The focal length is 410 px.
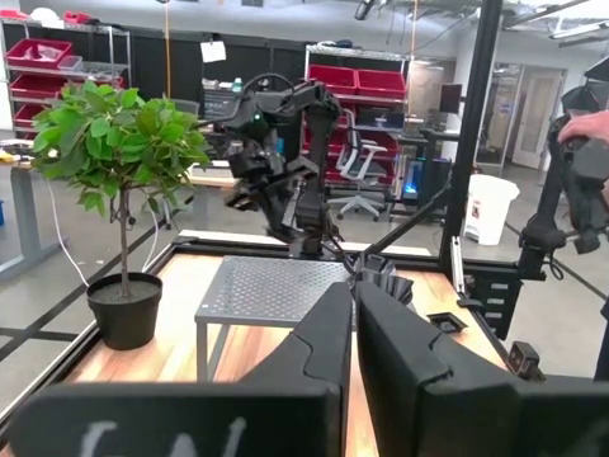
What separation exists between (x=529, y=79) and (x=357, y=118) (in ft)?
7.456

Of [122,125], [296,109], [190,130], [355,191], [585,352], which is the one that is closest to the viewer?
[122,125]

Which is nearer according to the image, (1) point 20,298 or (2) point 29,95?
(1) point 20,298

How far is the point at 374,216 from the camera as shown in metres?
4.098

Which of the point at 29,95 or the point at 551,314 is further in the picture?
the point at 29,95

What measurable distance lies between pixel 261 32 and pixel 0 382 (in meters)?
4.028

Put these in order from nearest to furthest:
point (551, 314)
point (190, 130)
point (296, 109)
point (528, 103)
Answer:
point (190, 130) < point (296, 109) < point (551, 314) < point (528, 103)

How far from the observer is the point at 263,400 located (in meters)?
0.037

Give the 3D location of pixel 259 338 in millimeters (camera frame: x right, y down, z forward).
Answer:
(-80, 198, 743)

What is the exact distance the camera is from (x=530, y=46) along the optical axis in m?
4.789

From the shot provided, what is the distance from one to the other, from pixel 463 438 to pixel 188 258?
3.504 ft

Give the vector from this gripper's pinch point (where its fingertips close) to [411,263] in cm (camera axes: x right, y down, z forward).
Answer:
(28.0, 7.5, 100.6)

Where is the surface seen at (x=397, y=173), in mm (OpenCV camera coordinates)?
(992, -583, 4332)

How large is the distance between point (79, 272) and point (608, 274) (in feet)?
13.547

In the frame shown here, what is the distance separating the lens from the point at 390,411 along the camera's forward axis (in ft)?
0.252

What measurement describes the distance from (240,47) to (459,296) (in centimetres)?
428.4

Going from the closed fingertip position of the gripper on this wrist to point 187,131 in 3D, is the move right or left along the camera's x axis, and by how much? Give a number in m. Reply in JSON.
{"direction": "left", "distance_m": 0.182}

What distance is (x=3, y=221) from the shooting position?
3.264 meters

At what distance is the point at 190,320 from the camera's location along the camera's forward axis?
2.614ft

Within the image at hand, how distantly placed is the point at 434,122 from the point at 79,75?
3.760 m

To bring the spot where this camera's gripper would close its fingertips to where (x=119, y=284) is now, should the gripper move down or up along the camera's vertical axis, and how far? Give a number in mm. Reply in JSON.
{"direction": "down", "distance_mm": 77}

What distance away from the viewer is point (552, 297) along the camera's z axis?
2.957m

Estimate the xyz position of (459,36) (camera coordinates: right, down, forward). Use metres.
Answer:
(1.745, -2.154, 4.541)

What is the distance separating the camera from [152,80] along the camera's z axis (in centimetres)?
452.5

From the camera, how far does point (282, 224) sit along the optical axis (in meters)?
0.727

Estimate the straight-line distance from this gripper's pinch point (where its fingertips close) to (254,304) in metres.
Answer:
0.505

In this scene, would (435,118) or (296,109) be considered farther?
(435,118)
